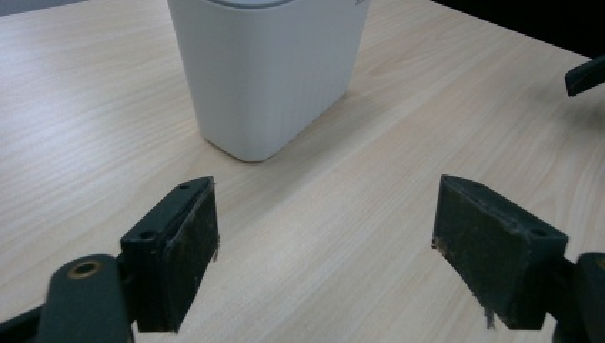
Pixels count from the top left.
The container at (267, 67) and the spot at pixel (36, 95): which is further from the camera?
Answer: the spot at pixel (36, 95)
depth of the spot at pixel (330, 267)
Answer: 17.9 centimetres
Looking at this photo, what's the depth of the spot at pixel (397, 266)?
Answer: 18.4 centimetres
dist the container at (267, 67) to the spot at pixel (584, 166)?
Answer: 28.1 centimetres
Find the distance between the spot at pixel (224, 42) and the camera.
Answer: 16.1 centimetres
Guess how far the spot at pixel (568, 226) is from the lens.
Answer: 21.7 centimetres
